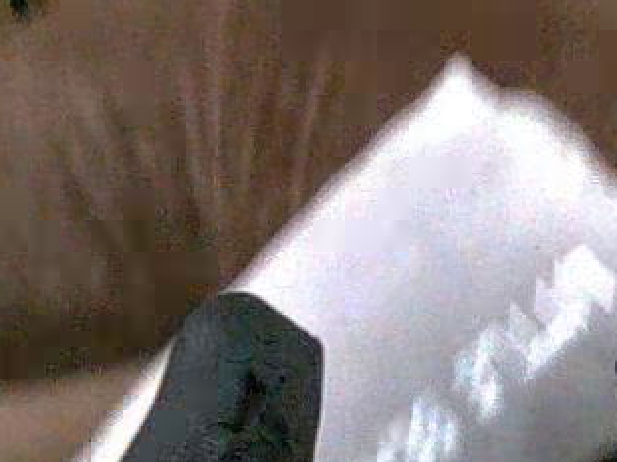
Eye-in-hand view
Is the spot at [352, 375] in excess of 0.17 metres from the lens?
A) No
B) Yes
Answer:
B
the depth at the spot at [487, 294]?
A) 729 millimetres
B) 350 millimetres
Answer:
B
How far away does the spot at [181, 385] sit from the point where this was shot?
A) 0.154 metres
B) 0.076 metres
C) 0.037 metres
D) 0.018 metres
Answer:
B
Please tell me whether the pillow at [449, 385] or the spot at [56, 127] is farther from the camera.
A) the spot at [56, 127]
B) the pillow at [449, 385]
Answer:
A
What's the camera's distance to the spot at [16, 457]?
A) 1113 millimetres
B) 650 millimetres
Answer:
B
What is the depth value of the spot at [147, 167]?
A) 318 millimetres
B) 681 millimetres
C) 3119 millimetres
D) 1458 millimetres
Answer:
B
